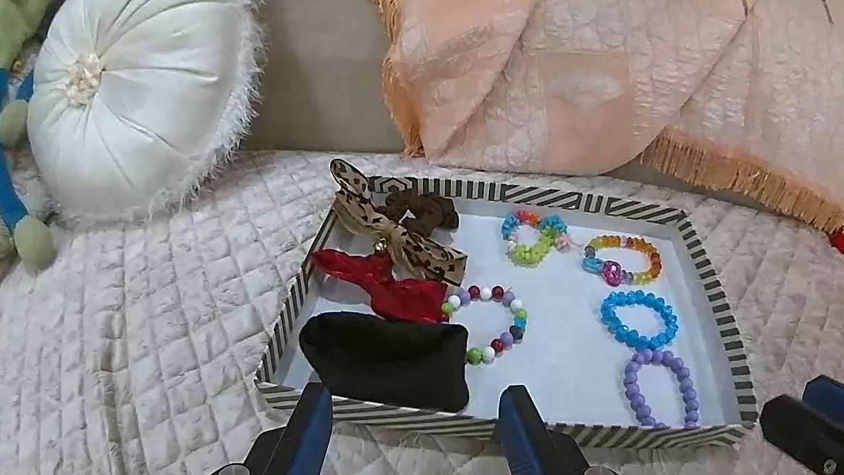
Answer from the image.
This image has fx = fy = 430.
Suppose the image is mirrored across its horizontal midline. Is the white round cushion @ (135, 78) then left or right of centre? Left.
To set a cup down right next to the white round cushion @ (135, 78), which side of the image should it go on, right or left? Left.
